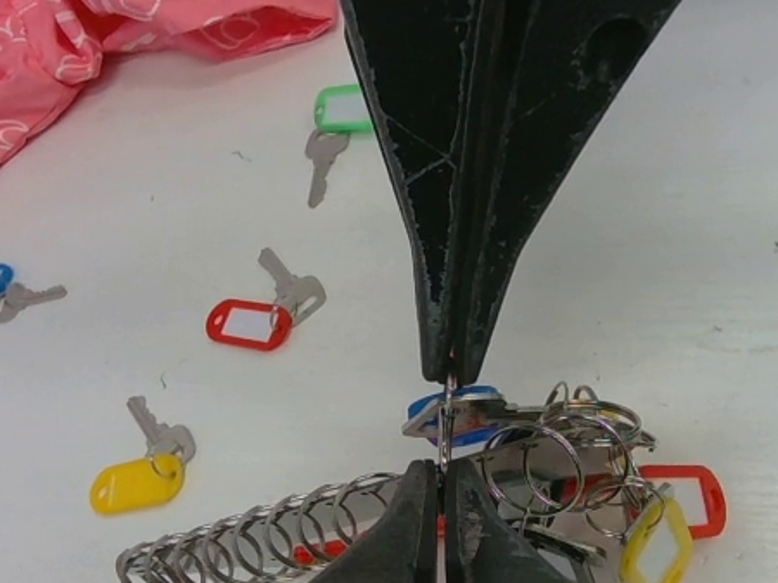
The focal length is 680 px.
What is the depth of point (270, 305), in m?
0.31
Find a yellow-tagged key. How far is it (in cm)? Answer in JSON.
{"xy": [149, 481], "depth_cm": 28.5}
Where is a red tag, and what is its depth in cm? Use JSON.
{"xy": [237, 322], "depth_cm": 31.1}
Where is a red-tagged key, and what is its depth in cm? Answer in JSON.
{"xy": [697, 490], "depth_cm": 21.1}
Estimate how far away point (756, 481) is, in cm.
21.3
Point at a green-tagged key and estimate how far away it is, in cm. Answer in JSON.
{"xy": [341, 106], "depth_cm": 34.2}
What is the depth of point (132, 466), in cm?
29.1
